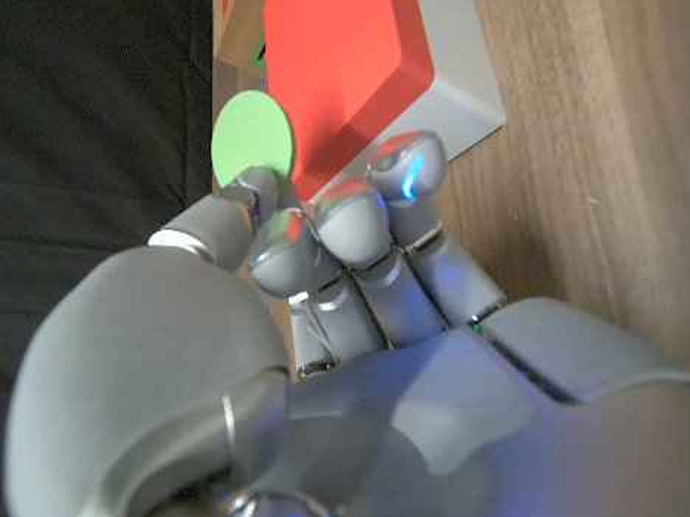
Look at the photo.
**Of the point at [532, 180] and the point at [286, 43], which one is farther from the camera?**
the point at [286, 43]

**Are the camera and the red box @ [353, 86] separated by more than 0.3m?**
nope

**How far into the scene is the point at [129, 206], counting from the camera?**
0.582m

